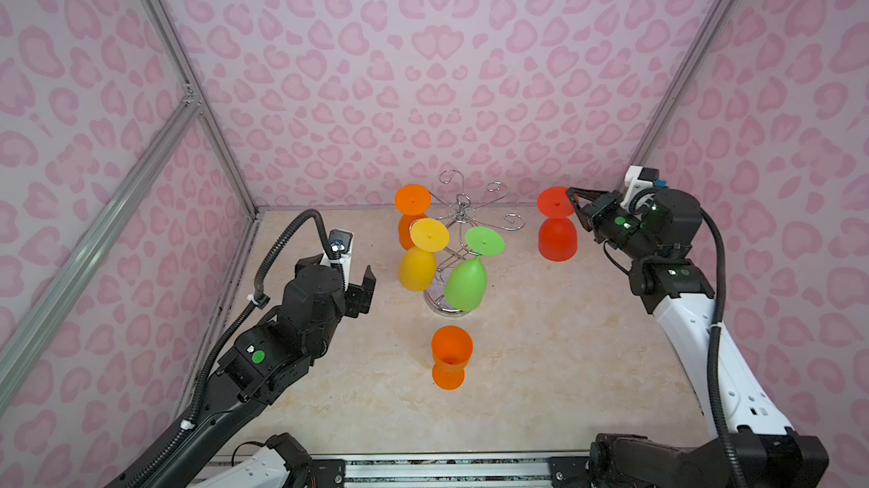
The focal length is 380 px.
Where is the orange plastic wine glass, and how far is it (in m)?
(451, 343), 0.776 m
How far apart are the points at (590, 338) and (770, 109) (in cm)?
59.6
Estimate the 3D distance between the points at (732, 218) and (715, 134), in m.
0.198
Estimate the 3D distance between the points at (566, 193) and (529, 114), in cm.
38.3
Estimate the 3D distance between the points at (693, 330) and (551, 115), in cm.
70.6
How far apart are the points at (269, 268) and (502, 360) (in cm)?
66.9
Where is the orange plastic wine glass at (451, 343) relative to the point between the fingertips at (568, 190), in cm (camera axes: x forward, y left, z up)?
4.4, 22.2, -30.7
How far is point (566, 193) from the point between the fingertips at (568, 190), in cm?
0.7
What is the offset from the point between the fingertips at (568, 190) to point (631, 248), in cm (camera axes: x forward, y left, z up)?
-11.9, -5.3, -10.9
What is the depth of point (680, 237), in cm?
53.9
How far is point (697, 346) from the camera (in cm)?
46.9
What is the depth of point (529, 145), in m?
1.095
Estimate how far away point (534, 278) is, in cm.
105.8
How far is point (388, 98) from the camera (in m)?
0.990
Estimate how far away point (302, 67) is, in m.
0.924
